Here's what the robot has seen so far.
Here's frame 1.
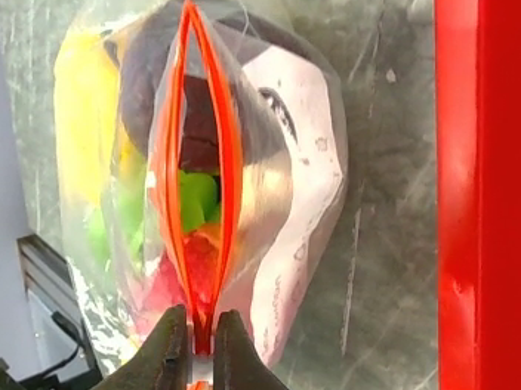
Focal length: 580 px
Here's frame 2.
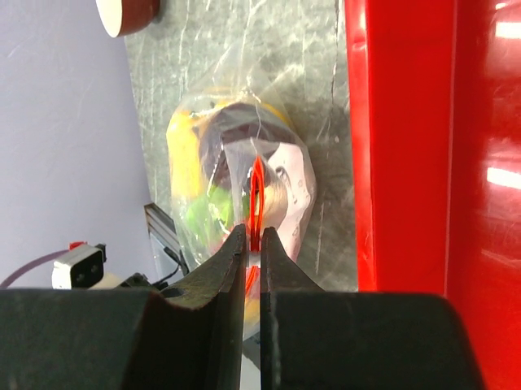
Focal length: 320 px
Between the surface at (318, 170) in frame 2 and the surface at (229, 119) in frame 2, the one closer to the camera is the surface at (229, 119) in frame 2.
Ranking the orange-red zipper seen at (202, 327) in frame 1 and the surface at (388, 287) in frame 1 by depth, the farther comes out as the surface at (388, 287) in frame 1.
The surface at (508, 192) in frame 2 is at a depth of 0.180 m.
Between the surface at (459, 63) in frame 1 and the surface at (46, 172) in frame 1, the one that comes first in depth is the surface at (459, 63) in frame 1.
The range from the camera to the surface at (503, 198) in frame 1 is 0.152 m.
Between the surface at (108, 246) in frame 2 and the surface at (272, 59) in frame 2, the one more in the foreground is the surface at (272, 59) in frame 2.
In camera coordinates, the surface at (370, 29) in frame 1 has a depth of 0.257 m.
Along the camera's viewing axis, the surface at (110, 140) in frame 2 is 0.666 m out.
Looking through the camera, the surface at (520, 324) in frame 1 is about 0.167 m away.
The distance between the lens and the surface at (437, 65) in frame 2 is 0.173 m.
